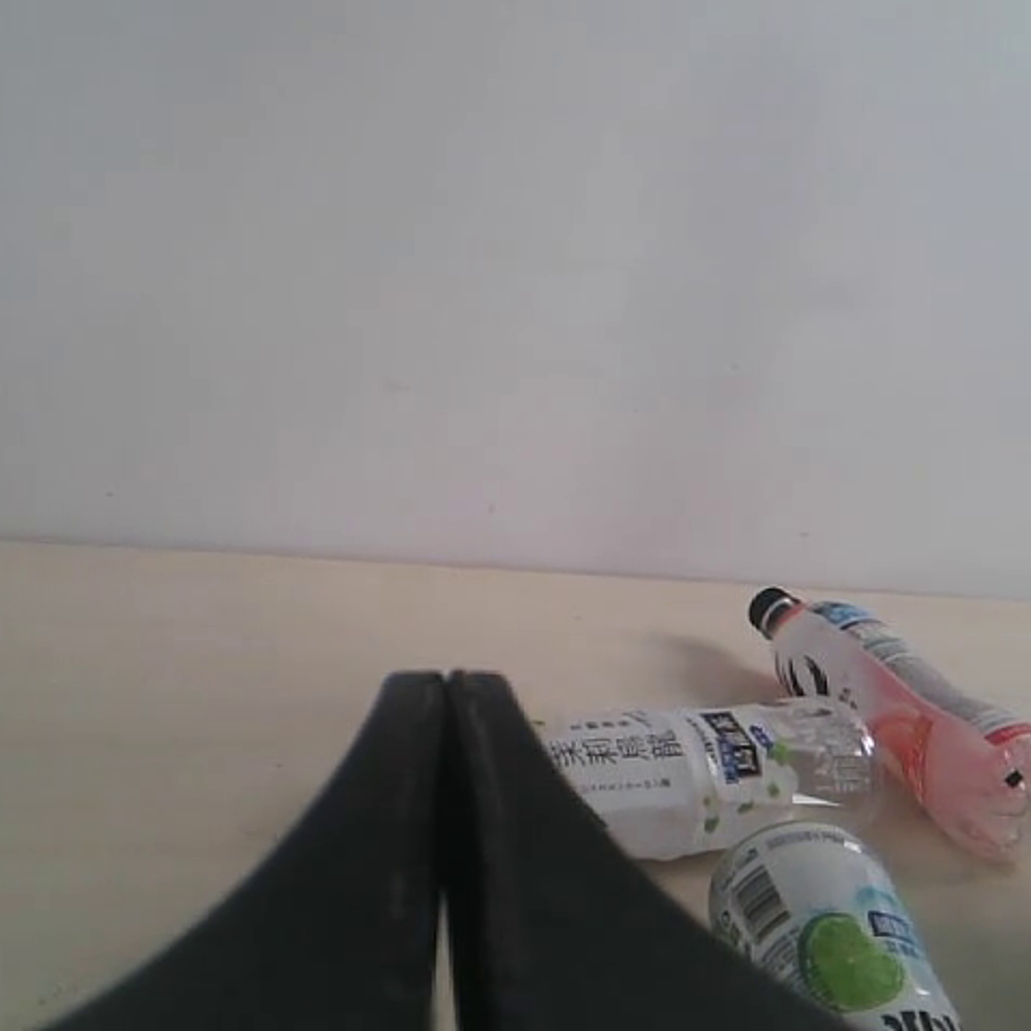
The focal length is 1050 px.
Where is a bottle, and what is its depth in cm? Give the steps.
Pixel: (679, 782)
Endpoints: (707, 710), (717, 849)
Size in pixels = sqrt((717 - 707)^2 + (849 - 710)^2) = 139 px
Real size: about 5.9 cm
Depth = focal length * real size / size in pixels = 1050 * 5.9 / 139 = 44.6 cm
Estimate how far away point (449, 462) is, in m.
0.705
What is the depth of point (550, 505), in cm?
73.7
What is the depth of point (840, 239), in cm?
69.7
